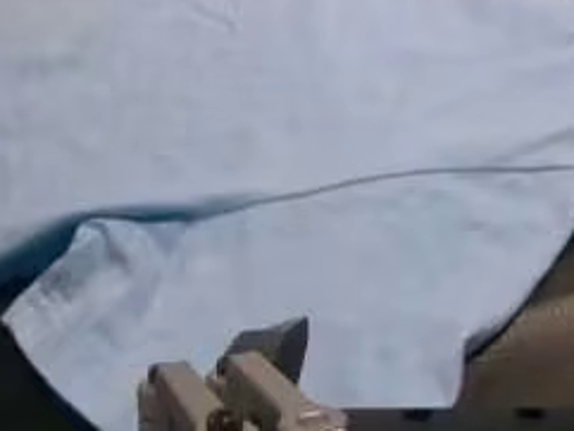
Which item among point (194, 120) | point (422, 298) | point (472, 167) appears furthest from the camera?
point (194, 120)

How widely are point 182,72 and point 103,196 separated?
0.09 meters

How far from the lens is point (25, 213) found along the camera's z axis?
0.34 meters

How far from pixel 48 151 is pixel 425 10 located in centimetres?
19.6

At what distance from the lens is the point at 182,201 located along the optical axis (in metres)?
0.33

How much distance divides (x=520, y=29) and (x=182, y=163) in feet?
0.57

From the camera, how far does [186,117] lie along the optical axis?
0.38 m

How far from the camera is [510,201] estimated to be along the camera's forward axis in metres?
0.29

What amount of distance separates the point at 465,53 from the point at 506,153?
0.08 meters

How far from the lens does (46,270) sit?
330mm

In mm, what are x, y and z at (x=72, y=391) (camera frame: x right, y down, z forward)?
(-68, 57, 277)

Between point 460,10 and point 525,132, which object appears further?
point 460,10

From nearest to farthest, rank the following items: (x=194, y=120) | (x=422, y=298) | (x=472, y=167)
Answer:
1. (x=422, y=298)
2. (x=472, y=167)
3. (x=194, y=120)

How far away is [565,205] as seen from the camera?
28.5 cm

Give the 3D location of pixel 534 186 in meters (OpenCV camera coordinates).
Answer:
(0.096, -0.011, 0.295)

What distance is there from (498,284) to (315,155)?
0.11 meters

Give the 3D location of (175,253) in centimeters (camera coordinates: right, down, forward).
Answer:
(-4.1, 1.4, 31.2)

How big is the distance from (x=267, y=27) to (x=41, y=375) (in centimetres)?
21.7

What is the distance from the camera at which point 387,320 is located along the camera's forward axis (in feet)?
0.88

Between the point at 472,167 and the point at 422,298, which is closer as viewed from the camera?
the point at 422,298

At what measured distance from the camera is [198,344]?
287 millimetres

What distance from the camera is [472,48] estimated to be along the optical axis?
1.208 ft

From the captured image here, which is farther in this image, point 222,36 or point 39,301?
point 222,36
